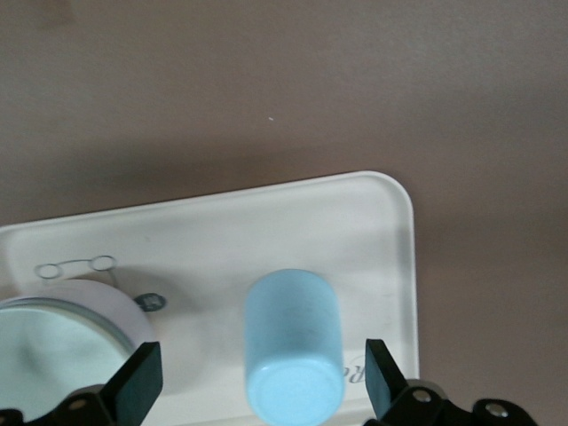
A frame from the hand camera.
How far in front of the end effector tip, along its axis, is the beige tray @ (x=390, y=231)? 8.9 cm
In the wrist view, how should the gripper be shifted to sit in line with the light blue tumbler @ (x=293, y=351)? Right 1.4 cm; down 1.2 cm
What is the two-direction offset between the gripper axis and the beige tray @ (x=390, y=231)? Right 8.5 cm; up 4.4 cm
How far does the hand need to go straight ahead to be even with the light blue tumbler @ (x=293, y=351)? 2.1 cm
